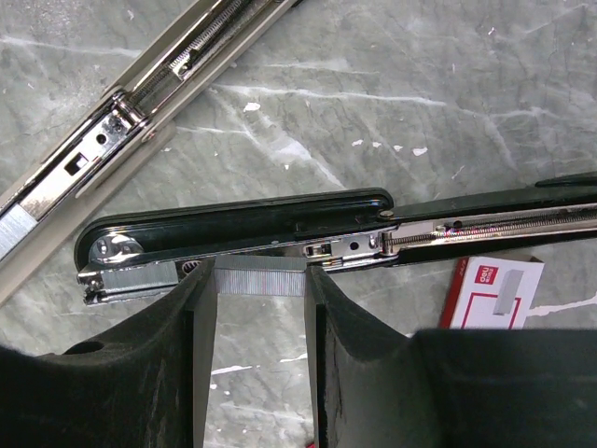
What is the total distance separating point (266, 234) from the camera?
0.636 ft

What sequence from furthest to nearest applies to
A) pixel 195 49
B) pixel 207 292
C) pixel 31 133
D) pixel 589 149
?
pixel 589 149 → pixel 31 133 → pixel 195 49 → pixel 207 292

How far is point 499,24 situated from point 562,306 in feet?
0.497

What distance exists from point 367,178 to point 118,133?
114 mm

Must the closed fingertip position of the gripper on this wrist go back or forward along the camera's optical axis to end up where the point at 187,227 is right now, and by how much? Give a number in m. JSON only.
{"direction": "forward", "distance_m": 0.043}

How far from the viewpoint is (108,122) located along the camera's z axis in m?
0.159

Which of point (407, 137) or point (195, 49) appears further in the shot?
point (407, 137)

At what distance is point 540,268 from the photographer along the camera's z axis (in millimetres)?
207

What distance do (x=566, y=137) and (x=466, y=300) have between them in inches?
3.63

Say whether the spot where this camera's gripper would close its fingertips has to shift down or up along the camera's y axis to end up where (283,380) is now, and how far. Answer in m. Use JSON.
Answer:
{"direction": "down", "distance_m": 0.071}

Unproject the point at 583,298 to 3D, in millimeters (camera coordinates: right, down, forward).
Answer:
(155, 40, 227)

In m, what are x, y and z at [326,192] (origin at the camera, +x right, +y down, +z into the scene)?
(0.013, -0.015, 0.200)

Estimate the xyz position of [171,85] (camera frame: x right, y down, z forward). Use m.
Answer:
(-0.052, -0.056, 0.161)

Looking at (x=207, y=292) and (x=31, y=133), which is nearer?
(x=207, y=292)

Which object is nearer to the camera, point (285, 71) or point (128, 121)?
point (128, 121)

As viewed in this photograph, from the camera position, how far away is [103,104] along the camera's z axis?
157 millimetres

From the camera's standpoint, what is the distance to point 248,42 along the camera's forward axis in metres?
0.162

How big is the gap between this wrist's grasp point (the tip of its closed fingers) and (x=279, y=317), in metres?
0.076

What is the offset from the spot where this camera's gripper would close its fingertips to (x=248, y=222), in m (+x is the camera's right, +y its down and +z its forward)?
(-0.011, -0.019, 0.044)

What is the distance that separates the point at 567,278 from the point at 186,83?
0.713ft

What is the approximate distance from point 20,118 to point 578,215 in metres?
0.256

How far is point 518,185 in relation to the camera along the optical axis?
0.675 ft

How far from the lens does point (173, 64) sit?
6.26 inches

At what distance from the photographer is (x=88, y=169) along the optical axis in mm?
164

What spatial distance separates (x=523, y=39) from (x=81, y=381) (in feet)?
0.705

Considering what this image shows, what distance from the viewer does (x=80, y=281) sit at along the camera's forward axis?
6.63 inches

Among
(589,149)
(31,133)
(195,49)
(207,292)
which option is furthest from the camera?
(589,149)
